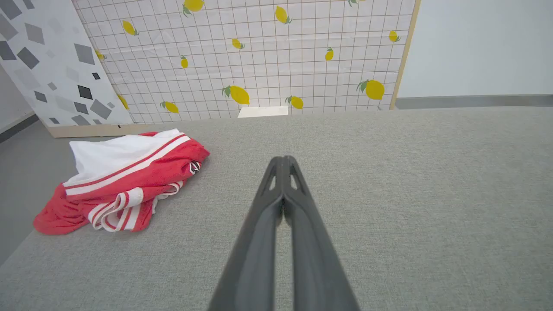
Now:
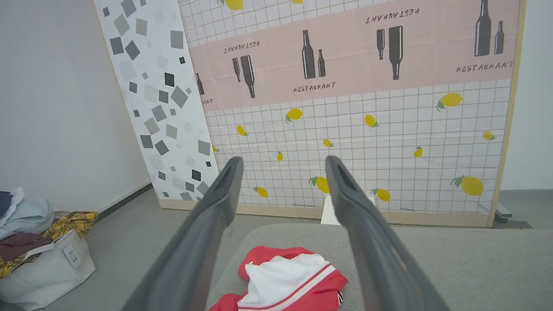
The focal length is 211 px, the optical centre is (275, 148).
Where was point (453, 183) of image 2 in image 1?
[359, 87]
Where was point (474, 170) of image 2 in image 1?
[377, 74]
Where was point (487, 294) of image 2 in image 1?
[347, 153]
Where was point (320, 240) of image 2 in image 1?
[202, 129]
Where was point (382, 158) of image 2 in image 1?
[295, 62]
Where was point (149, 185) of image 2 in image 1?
[34, 113]
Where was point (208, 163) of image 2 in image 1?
[95, 75]
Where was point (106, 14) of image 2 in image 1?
out of view
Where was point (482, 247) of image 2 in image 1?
[356, 120]
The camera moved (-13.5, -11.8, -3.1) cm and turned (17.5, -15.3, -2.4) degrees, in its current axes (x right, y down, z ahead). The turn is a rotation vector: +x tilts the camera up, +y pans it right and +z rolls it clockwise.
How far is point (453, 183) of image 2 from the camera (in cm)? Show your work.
Same point in image 1: (359, 87)
Lens distortion: too large to triangulate
Depth: about 84.0 cm
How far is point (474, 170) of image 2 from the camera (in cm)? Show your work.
Same point in image 1: (377, 74)
Lens distortion: too large to triangulate
Depth: about 80.1 cm
